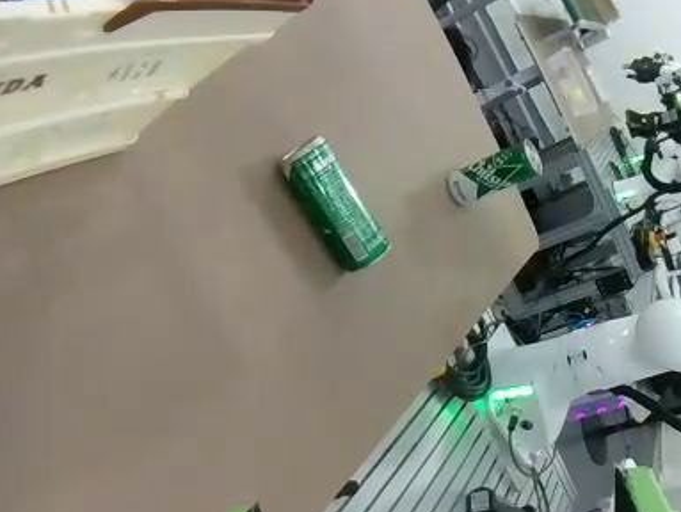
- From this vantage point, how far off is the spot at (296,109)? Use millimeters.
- Approx. 780mm
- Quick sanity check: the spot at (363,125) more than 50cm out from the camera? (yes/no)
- Yes
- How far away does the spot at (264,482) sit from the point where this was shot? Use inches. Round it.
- Approx. 21in
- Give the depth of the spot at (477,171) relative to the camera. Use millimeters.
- Approx. 927mm
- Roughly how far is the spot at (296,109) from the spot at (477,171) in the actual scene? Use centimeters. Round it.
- Approx. 30cm
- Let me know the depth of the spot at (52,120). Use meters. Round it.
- Approx. 0.35m
